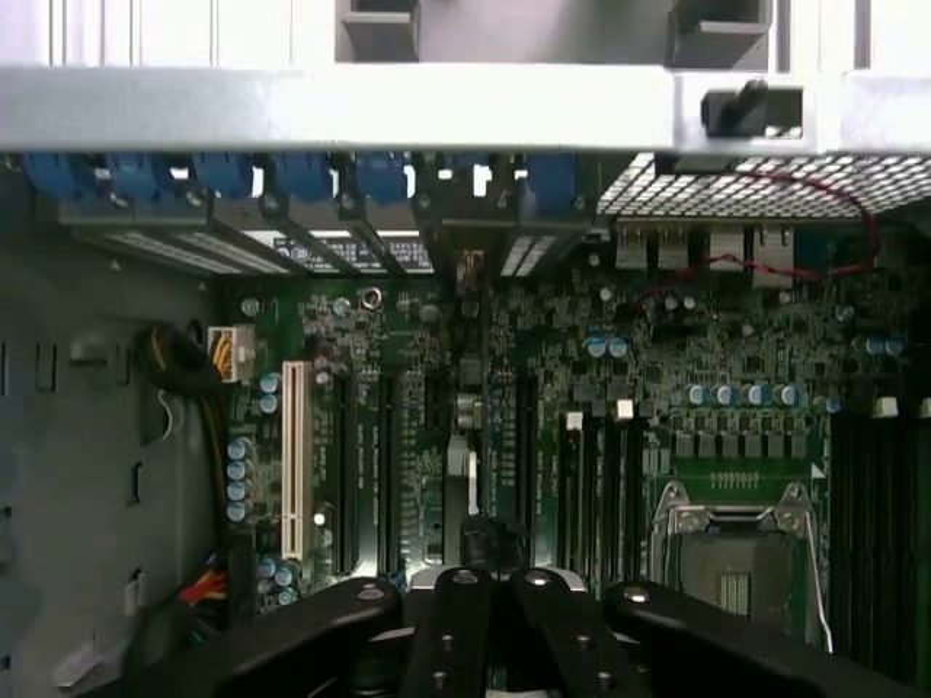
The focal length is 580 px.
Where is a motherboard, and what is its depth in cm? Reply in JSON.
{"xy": [634, 415], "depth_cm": 24.7}
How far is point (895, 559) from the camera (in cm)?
25.7
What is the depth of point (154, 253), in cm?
19.4
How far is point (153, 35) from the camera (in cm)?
27.8
